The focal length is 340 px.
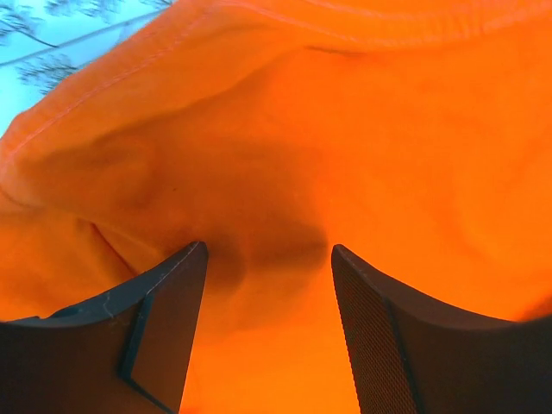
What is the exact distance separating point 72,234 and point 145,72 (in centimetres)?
7.0

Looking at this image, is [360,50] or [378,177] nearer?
[360,50]

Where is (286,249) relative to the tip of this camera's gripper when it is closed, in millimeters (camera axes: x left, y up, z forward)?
(-9, 0, 6)

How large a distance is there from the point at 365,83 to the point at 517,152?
0.274 ft

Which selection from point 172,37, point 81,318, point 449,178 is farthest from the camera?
point 449,178

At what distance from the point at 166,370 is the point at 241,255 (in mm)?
64

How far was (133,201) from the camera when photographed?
0.133m

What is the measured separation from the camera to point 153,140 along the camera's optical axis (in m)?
0.128

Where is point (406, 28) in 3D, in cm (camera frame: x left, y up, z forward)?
(-5.1, 6.8, 12.5)

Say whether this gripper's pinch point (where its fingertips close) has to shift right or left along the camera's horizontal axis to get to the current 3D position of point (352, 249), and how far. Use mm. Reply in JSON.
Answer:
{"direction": "right", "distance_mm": 41}

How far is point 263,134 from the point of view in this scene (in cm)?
13.4

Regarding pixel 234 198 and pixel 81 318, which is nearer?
pixel 81 318

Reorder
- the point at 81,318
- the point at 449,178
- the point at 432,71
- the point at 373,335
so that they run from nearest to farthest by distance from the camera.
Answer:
1. the point at 81,318
2. the point at 373,335
3. the point at 432,71
4. the point at 449,178

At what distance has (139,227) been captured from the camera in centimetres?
13.6

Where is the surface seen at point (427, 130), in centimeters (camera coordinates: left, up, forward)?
(-6.9, 3.4, 14.6)

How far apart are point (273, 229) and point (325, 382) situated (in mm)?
93

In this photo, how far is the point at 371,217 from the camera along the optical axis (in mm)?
157

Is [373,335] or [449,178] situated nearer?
[373,335]

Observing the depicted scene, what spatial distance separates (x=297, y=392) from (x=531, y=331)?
0.164 meters

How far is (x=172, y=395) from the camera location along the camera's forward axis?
103 mm

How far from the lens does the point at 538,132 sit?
15.1cm

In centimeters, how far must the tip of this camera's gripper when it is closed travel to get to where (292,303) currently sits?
3.5

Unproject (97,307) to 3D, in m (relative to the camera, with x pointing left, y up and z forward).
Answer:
(0.040, -0.023, 0.078)

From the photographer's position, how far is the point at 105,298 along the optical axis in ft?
0.277

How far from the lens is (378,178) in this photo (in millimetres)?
150

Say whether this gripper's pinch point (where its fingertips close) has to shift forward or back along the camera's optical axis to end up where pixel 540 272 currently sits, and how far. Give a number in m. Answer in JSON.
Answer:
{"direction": "forward", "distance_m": 0.032}

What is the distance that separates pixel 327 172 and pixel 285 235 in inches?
1.32
